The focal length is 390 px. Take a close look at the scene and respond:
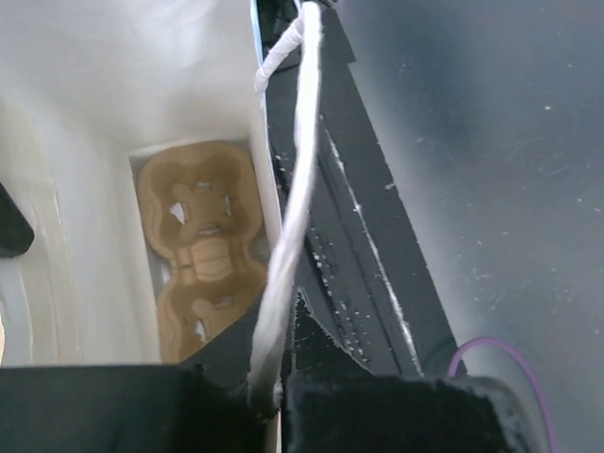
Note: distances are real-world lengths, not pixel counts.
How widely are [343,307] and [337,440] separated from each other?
15.19 inches

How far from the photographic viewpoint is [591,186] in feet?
1.49

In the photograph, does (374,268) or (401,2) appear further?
(401,2)

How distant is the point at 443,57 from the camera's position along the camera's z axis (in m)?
0.45

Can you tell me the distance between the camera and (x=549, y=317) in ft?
1.41

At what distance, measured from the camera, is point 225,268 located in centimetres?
32.9

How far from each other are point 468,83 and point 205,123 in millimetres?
314

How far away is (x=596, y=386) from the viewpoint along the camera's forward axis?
0.43 metres

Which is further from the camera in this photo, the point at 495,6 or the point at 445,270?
the point at 495,6

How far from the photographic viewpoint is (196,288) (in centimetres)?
32.3

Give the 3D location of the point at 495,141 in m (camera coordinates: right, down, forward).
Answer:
(0.224, -0.099, 0.445)

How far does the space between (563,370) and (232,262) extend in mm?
386

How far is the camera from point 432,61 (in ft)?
1.47

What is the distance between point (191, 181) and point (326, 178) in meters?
0.15

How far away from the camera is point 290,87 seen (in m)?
0.42

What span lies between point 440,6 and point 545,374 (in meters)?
0.44

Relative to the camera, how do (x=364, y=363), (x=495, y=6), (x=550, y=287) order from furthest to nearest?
(x=495, y=6)
(x=550, y=287)
(x=364, y=363)

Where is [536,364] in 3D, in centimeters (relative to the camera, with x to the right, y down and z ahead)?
(25.9, 15.3, 42.2)

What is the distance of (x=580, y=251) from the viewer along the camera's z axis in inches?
17.42

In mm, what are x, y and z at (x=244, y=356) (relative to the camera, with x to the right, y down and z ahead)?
(-12, 27, 81)

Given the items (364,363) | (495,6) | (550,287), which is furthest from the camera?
(495,6)

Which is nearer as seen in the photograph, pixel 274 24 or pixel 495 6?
pixel 274 24

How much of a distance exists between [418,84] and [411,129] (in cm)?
5.5
